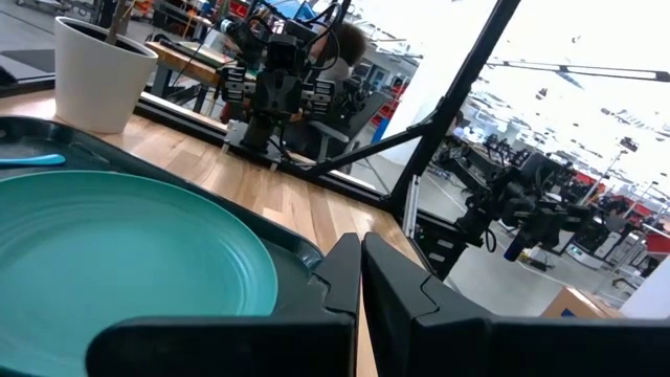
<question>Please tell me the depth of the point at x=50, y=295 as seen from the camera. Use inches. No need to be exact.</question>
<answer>Around 10 in.</answer>
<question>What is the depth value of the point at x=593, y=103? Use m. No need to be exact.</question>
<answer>That's 4.00 m.</answer>
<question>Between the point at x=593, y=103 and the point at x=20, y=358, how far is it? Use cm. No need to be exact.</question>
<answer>About 512 cm apart.</answer>
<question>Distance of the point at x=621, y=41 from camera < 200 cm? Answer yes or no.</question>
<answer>no</answer>
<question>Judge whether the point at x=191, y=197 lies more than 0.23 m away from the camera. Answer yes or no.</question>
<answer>yes</answer>
